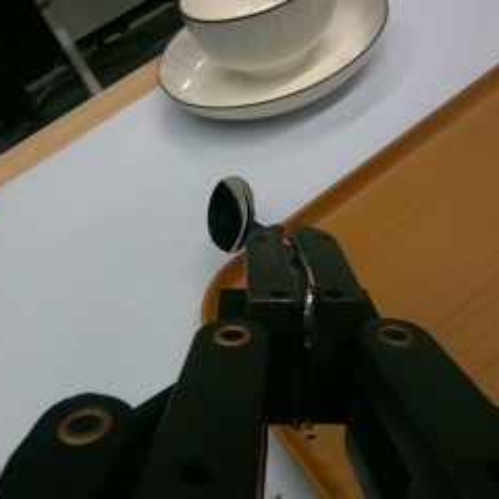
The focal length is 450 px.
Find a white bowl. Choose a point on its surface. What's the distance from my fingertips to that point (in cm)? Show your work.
Where the fingertips would meet: pixel (284, 279), depth ≈ 11.4 cm
White bowl: pixel (256, 36), depth ≈ 29.5 cm
Forward = object depth - fingertip depth = 29.5 - 11.4 = 18.1 cm
Right of the fingertips ≈ -0.2 cm
Down from the fingertips ≈ -14.8 cm
Distance = √(forward² + right² + down²) = √(18.1² + (-0.2)² + (-14.8)²) = 23.4 cm
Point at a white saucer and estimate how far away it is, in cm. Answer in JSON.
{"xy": [217, 92], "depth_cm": 36.1}
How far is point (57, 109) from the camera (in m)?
1.803
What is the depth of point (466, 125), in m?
0.271
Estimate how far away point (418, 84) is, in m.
0.313
